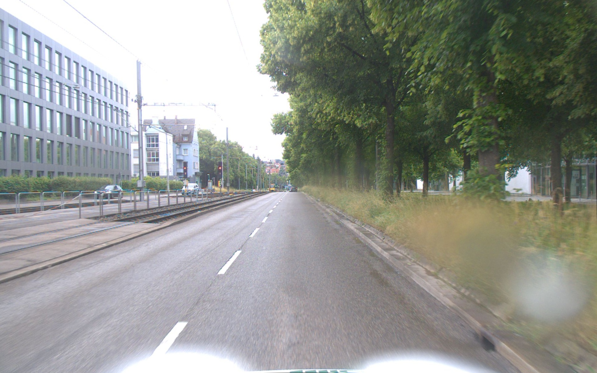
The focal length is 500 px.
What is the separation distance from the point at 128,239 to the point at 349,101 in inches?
376

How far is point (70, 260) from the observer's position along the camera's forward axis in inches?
383

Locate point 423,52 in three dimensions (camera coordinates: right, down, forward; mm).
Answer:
(2227, -2315, 9316)

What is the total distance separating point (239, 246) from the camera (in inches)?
474

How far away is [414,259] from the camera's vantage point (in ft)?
29.8

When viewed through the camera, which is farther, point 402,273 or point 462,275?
point 402,273

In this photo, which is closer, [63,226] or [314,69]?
[63,226]

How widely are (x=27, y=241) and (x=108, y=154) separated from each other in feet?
229

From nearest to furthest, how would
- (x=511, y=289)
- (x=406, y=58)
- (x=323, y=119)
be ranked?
(x=511, y=289)
(x=406, y=58)
(x=323, y=119)

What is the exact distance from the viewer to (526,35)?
6.87m

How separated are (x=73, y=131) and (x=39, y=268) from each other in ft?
206

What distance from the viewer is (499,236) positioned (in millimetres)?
6179

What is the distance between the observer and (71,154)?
65116mm

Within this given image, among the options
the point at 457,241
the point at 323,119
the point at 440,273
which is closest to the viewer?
the point at 457,241

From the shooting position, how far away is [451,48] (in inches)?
329

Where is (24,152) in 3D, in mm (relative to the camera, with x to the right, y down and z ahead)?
(-29541, -3156, 53232)

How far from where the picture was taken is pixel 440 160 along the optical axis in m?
44.3

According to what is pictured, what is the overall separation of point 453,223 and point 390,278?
1489 millimetres

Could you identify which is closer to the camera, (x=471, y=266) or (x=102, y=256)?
(x=471, y=266)

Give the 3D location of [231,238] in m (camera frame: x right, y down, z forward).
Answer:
(-1.98, 1.45, 13.87)

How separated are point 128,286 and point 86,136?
69114 mm

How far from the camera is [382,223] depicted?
13565mm

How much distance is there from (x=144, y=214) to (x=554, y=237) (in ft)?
78.1
